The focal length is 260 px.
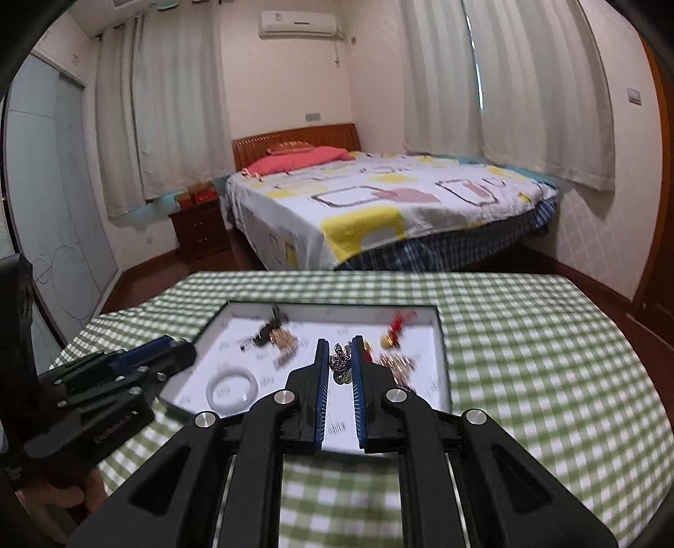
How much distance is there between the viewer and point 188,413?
22.0 cm

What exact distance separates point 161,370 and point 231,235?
2.489 meters

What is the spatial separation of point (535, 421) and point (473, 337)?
0.151m

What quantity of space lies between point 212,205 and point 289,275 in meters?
1.772

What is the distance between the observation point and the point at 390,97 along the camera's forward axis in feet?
6.412

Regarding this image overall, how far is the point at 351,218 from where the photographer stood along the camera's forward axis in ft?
1.937

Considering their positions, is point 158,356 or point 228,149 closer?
point 158,356

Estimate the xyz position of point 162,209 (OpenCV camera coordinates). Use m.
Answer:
(-1.700, -0.697, 1.967)

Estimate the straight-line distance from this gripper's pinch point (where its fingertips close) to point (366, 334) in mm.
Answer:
226

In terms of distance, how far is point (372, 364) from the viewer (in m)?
0.100

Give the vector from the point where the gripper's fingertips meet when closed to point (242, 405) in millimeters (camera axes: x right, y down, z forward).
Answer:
(-114, 104, 127)

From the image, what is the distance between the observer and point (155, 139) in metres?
1.596

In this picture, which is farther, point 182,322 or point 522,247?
point 522,247

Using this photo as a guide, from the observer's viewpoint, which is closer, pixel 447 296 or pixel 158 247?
pixel 447 296

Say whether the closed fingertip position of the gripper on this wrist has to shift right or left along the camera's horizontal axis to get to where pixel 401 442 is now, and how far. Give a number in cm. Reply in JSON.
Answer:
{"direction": "right", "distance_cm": 1.7}

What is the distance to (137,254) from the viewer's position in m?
1.992

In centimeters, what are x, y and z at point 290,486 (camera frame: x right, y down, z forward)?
(-4.6, 18.7, 17.9)

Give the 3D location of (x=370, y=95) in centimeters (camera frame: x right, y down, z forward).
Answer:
(31.3, -192.4, 215.0)

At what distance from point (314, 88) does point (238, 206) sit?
171.7cm

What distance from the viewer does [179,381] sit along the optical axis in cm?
28.1

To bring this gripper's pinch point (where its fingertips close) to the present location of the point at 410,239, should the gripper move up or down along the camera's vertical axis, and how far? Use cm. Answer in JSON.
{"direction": "up", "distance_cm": 14.9}

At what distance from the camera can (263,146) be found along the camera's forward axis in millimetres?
2203

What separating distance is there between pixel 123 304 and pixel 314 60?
9.971ft

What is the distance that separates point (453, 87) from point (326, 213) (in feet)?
5.138

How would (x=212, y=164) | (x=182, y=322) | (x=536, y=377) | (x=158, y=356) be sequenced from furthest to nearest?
(x=212, y=164)
(x=182, y=322)
(x=536, y=377)
(x=158, y=356)

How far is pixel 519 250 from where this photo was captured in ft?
4.635

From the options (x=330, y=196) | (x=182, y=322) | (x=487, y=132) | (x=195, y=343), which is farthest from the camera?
(x=487, y=132)
